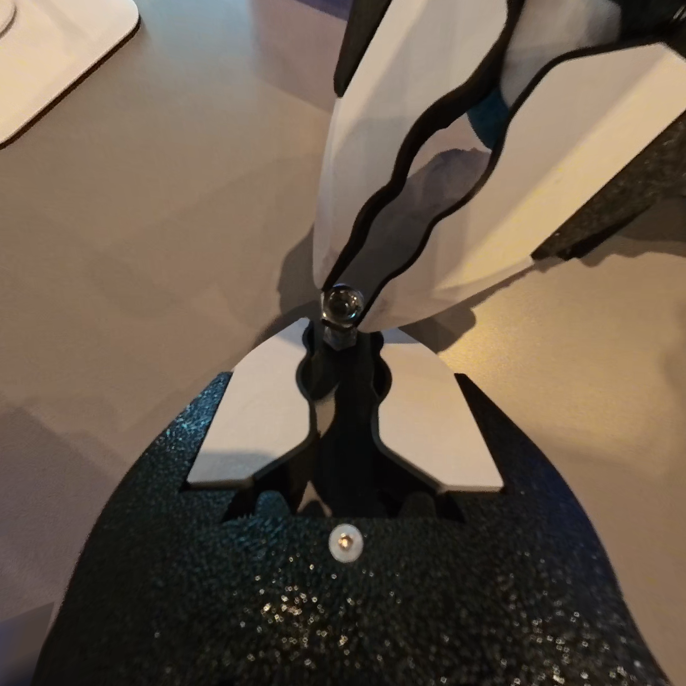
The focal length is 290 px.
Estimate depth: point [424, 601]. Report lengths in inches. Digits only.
1.7
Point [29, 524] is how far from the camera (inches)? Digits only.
5.0
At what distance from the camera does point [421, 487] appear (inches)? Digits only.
2.6
